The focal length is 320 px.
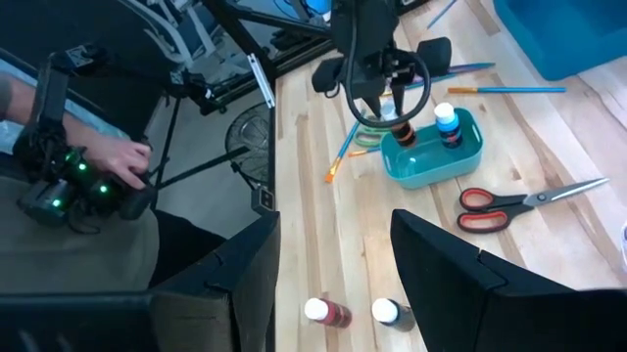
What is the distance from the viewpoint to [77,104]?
2538 mm

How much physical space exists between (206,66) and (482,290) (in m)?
2.816

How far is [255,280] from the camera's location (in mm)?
72

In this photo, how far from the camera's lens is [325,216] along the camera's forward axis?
2.037 feet

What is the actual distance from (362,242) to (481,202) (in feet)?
0.659

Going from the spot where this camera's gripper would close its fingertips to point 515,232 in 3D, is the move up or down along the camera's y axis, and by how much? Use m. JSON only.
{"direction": "down", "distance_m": 0.067}

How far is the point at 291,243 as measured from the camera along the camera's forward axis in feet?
2.065

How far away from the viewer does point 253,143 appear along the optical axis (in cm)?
167.4

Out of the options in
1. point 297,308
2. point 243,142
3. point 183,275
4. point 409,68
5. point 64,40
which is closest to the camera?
point 183,275

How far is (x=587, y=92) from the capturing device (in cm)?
49.1

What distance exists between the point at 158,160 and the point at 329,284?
2.615 metres

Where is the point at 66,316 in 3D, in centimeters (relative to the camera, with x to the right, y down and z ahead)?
(-2.6, 1.5, 3.3)

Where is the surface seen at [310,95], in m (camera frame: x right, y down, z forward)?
(-0.005, -0.201, 0.824)

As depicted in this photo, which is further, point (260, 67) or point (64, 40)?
point (64, 40)

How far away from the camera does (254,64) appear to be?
33.95 inches

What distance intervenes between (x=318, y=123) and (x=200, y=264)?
0.703 meters

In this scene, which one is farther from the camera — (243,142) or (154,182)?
(154,182)

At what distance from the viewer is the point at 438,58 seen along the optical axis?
0.377 metres

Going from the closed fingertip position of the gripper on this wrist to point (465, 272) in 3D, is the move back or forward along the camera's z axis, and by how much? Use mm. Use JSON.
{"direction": "back", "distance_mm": 44}

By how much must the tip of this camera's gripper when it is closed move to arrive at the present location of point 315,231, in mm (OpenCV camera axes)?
(-3, 95, 507)

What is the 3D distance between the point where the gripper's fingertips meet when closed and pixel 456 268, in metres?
0.046

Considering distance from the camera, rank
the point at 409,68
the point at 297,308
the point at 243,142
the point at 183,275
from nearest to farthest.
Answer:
the point at 183,275 → the point at 409,68 → the point at 297,308 → the point at 243,142

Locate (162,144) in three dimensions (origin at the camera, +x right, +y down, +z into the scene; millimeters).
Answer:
(-1358, -257, 2869)

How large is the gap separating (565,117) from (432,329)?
1.845 ft

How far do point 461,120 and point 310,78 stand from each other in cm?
45.1

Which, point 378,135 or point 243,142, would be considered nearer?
point 378,135

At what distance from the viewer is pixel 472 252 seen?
74 millimetres
